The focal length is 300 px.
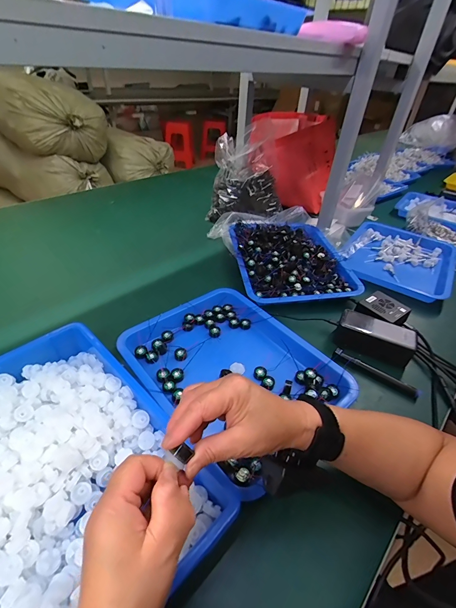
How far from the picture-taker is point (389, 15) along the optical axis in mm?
534

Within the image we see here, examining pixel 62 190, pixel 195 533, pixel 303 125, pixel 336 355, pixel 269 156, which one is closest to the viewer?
pixel 195 533

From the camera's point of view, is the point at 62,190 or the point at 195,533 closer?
the point at 195,533

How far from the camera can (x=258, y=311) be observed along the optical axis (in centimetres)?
57.9

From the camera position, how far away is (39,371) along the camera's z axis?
0.443 meters

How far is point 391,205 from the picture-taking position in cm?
131.0

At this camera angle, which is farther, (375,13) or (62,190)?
(62,190)

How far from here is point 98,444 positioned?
35.1 centimetres

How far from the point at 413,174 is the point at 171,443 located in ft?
6.628

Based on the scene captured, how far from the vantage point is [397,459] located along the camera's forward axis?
1.052 feet

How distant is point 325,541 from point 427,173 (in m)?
2.114

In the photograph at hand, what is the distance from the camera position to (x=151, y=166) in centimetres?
212.3

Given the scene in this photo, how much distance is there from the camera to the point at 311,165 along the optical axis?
101.7cm

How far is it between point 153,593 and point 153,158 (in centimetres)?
232.5

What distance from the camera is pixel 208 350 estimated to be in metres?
0.525

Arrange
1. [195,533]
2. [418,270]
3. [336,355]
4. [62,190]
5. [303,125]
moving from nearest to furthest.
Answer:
[195,533] < [336,355] < [418,270] < [303,125] < [62,190]

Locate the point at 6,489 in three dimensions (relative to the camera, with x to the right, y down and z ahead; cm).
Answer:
(-22.5, 18.9, 30.3)

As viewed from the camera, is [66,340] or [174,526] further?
[66,340]

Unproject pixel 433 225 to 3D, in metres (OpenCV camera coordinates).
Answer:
(0.703, -0.269, 1.019)

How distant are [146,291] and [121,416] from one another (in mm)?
346

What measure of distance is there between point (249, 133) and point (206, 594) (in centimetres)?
100.0

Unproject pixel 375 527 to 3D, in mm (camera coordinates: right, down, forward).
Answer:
(172, 260, 348)

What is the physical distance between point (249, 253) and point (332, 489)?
1.590ft
